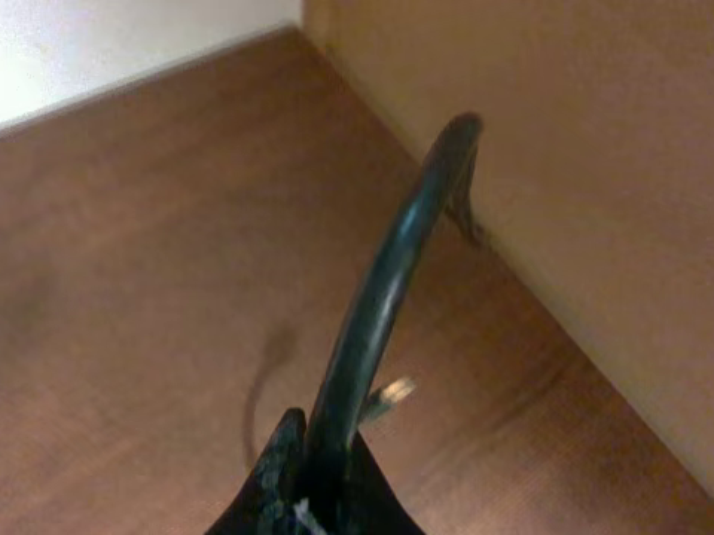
the camera and the surface at column 246, row 207 less than 30 centimeters apart? No
Work out which of the surface at column 507, row 98 and the surface at column 9, row 500 is closer to the camera. surface at column 9, row 500
What depth would a depth sensor at the camera report for the surface at column 247, row 210? Answer in centimetres. Digits only. 38.8
What is the distance between the camera and the surface at column 579, row 287? Answer in centimetres. Digits only. 36.8
How far into the scene is the surface at column 393, row 366, counting from the camera? Answer in centimetres. Digits only. 35.0
Please report the distance between the lens and the surface at column 311, row 220. Answer in centimetres. Digits only. 39.4
